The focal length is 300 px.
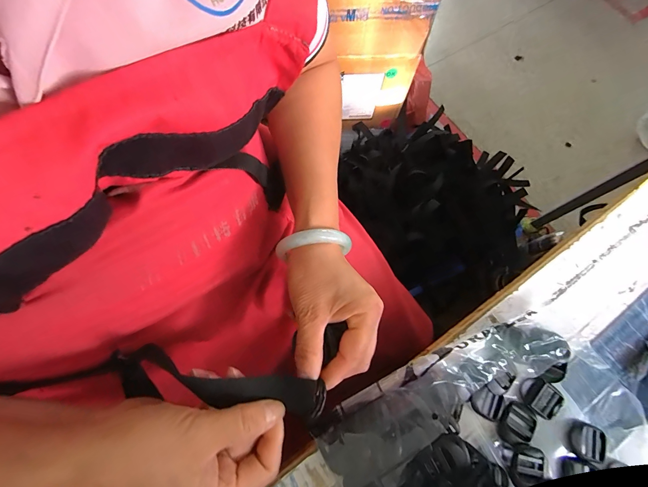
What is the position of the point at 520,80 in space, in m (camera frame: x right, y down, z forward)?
(0.926, -0.769, 1.406)

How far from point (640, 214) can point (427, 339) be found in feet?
1.01

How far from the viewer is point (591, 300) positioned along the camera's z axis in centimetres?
33.7

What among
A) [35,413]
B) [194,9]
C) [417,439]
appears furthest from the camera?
[417,439]

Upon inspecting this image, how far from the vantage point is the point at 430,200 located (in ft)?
2.48

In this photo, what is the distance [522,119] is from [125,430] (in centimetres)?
163.8

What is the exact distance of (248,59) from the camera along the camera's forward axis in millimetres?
196

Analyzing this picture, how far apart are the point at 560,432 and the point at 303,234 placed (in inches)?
12.43

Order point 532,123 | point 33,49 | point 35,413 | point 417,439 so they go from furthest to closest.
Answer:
point 532,123 → point 417,439 → point 35,413 → point 33,49

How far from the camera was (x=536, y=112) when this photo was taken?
1313 mm

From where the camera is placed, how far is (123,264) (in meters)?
0.21

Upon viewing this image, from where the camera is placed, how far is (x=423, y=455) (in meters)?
0.27

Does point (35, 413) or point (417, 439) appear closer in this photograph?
point (35, 413)

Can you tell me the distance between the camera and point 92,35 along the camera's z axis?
131 mm

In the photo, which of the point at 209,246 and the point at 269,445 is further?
the point at 209,246

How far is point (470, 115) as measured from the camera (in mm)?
1392

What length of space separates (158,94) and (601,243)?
47.9cm

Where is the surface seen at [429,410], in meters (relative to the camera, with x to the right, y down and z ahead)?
(0.096, 0.152, 0.271)

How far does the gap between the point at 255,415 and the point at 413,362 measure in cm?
17.2

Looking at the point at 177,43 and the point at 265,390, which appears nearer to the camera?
the point at 177,43

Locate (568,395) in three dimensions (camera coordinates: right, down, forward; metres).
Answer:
(0.247, 0.153, 0.301)

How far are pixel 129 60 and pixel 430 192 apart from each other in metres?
0.73

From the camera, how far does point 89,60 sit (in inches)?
5.44
